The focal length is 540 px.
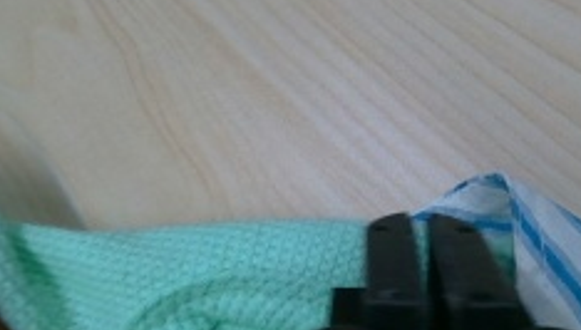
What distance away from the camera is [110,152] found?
0.159 meters

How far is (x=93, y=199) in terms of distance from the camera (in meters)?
0.152

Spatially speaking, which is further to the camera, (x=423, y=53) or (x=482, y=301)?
(x=423, y=53)

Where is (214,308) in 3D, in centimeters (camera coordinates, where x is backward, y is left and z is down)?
(-10.0, 1.4, 2.7)

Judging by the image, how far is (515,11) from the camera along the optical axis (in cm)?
15.4

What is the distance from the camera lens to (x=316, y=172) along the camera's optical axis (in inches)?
5.56

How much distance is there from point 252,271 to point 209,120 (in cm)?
6.6

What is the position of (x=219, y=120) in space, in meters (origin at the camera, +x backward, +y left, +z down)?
(-0.156, 0.019, -0.012)

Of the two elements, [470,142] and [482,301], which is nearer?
[482,301]

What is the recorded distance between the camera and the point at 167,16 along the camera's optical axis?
0.597 ft

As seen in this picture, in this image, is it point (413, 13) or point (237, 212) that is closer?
point (237, 212)

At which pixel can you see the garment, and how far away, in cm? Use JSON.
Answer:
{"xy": [184, 281], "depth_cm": 10.1}

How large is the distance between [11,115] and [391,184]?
116 mm

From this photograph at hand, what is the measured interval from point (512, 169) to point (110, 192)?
0.106 m

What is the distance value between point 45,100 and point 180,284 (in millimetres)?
98

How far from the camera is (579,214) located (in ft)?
0.392

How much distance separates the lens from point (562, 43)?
145mm

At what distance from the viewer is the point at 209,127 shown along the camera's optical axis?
0.156 meters
